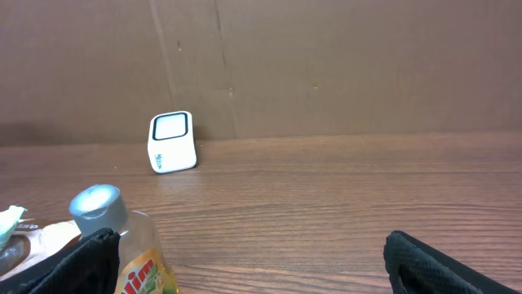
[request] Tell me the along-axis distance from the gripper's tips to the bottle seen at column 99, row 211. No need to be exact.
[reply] 7 centimeters
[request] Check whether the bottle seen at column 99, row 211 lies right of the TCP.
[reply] no
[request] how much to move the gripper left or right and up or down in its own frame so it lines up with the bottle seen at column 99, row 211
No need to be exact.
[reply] 10 centimeters to the left and 4 centimeters down
